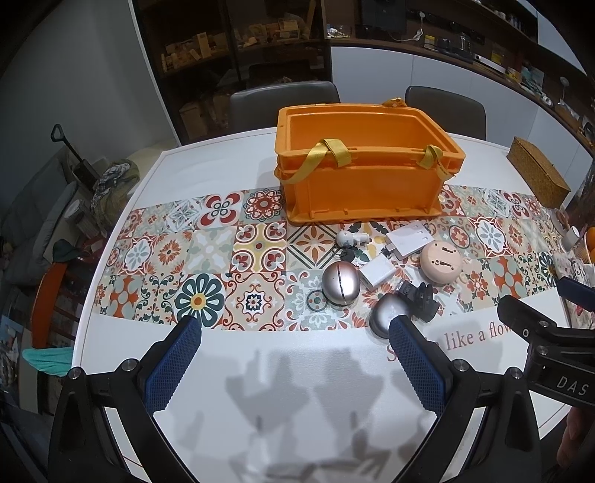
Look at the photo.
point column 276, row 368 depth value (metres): 0.268
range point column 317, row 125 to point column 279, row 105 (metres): 0.337
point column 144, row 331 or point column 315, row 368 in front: point column 315, row 368
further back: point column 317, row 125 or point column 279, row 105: point column 279, row 105
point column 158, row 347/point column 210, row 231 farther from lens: point column 210, row 231
